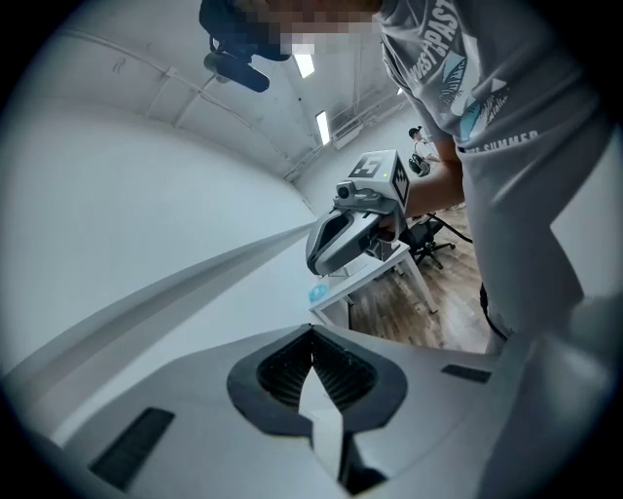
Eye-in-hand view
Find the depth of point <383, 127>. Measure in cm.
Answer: Roughly 315.1 centimetres.
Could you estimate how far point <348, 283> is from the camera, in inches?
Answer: Roughly 43.7 inches.
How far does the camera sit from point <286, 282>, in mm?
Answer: Roughly 1256 millimetres.
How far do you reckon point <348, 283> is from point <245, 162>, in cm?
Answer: Roughly 239.6 centimetres.
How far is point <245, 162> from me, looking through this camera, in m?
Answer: Roughly 2.093 metres.
